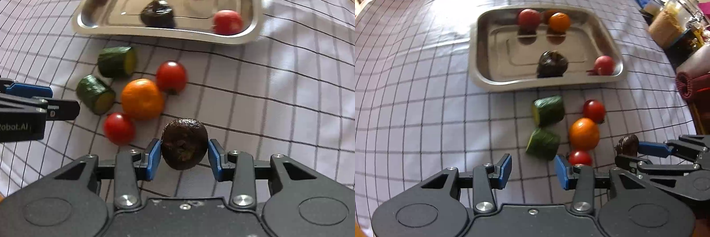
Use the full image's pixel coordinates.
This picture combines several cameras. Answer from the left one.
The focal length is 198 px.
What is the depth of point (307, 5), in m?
0.246
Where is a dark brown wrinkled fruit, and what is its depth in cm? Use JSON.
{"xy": [184, 146], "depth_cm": 13.9}
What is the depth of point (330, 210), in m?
0.042
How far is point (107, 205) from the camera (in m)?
0.054
